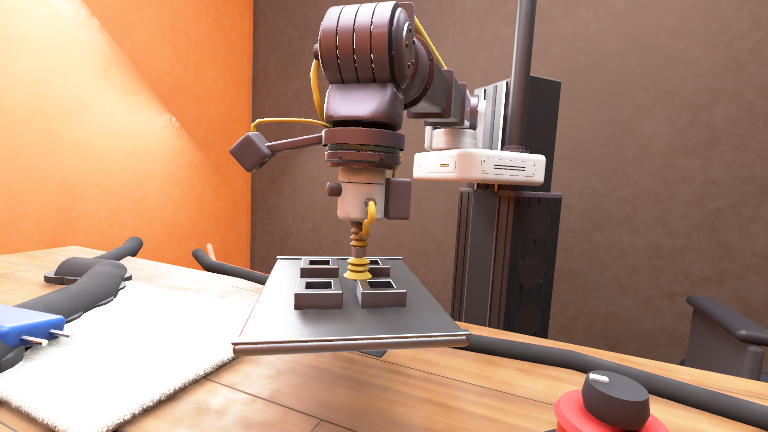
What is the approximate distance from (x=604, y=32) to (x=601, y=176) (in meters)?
0.70

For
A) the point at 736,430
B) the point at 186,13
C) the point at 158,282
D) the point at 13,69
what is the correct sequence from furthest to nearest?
the point at 186,13 → the point at 13,69 → the point at 158,282 → the point at 736,430

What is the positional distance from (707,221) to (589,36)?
41.11 inches

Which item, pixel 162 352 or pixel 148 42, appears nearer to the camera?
pixel 162 352

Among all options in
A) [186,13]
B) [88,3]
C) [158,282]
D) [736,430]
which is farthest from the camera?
[186,13]

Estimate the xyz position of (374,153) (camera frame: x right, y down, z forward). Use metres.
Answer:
(-0.007, -0.048, 0.270)

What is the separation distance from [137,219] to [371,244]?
1321 mm

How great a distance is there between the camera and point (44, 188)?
1519 millimetres

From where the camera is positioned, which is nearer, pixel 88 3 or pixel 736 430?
pixel 736 430

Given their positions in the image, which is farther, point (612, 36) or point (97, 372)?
point (612, 36)

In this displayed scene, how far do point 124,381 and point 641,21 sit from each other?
226.0 centimetres

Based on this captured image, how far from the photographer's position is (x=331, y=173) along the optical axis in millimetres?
2374

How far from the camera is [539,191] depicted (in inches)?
45.21

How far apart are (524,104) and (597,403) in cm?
91.1

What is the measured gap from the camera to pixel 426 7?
80.63 inches

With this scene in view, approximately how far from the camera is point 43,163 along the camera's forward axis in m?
1.51

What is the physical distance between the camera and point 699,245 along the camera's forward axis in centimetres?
165.1

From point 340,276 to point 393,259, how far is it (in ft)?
0.31

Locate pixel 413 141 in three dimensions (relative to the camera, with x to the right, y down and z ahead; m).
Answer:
(0.179, -0.453, 2.139)

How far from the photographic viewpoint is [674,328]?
171.2cm

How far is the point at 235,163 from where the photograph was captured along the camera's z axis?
2487mm

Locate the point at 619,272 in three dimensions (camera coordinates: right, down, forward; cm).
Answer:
(119.3, 28.6, 178.2)

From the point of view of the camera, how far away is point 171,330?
1.461 feet
